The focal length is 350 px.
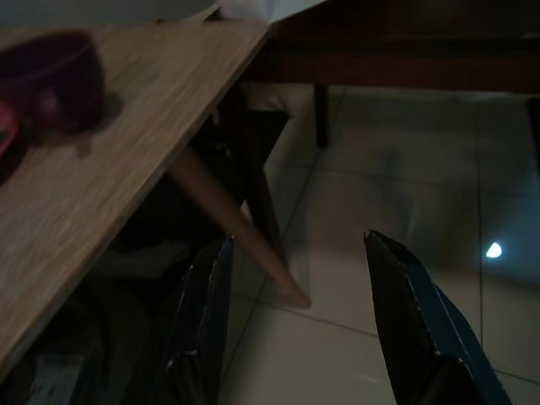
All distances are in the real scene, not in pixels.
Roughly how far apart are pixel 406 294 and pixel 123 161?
275mm

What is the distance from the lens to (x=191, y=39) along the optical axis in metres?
0.42

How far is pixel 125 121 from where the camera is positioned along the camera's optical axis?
33.3 cm

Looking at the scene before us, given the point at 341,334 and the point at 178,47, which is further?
the point at 341,334

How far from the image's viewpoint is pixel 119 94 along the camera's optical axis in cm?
36.6

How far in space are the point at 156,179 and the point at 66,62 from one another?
0.12m

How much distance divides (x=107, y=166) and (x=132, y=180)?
0.03m

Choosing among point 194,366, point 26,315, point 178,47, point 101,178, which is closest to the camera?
point 194,366

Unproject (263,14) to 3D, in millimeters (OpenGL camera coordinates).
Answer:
(-11, 240, -439)

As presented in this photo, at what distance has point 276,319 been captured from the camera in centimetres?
88.4

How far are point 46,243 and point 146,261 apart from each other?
64.0 centimetres

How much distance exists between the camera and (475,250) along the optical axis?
0.94 metres

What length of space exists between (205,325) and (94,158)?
0.926 feet

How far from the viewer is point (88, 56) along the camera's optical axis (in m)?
0.30

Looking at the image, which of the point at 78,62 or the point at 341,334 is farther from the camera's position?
the point at 341,334

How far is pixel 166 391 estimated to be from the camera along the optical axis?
62 mm

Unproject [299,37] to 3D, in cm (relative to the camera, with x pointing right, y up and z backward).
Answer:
(3.1, 19.4, -40.5)

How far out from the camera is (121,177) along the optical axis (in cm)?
28.4

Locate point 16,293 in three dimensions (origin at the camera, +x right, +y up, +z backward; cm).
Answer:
(-17.1, -6.1, -22.8)

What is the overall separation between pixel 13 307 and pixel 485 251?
1.03 metres

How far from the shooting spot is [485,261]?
90.7cm

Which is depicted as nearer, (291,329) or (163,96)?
(163,96)

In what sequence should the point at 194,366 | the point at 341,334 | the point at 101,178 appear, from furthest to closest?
the point at 341,334
the point at 101,178
the point at 194,366
